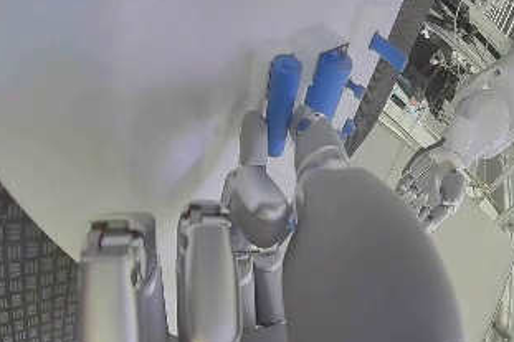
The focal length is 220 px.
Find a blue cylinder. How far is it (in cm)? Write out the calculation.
Location: (331, 73)
Opposite edges: (314, 76), (344, 86)
Size in pixels = sqrt((344 - 314)**2 + (86 - 76)**2) = 32 px
True size ~ 2.0 cm
Depth = focal length * true size / size in pixels = 220 * 2.0 / 32 = 13.8 cm
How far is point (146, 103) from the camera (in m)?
0.074
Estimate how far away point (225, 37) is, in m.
0.088
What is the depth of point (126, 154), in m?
0.078
